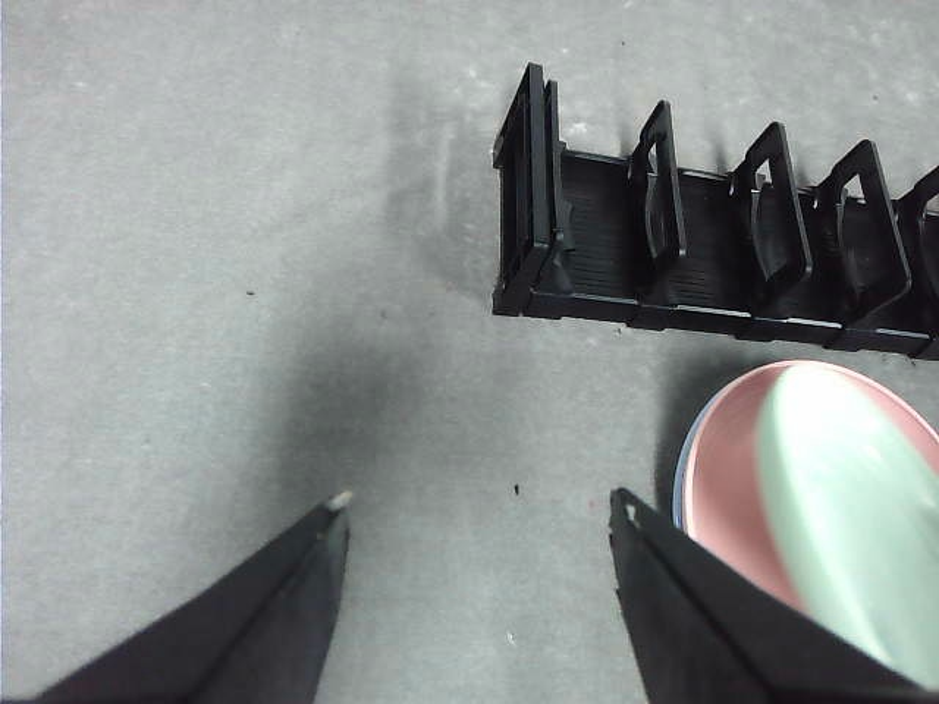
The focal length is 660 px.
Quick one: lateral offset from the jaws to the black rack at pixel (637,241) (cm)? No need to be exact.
right: 10
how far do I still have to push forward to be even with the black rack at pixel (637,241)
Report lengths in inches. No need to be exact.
12
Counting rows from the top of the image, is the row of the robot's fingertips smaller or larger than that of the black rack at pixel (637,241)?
larger
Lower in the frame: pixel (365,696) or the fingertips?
pixel (365,696)
